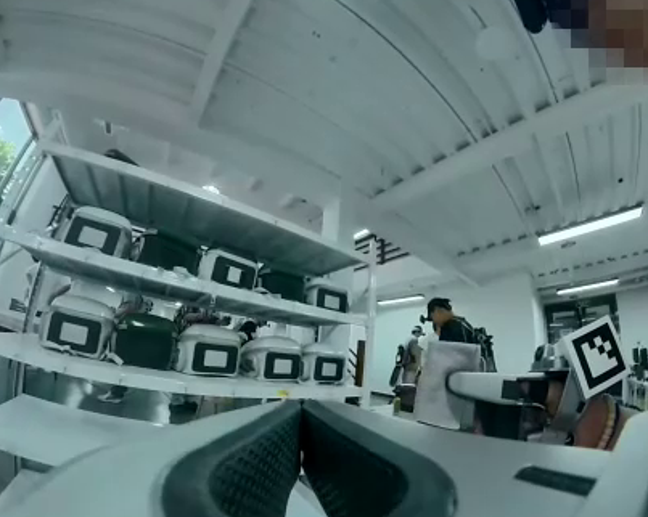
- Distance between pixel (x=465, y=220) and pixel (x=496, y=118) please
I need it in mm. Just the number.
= 1590
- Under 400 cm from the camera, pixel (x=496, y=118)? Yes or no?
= yes
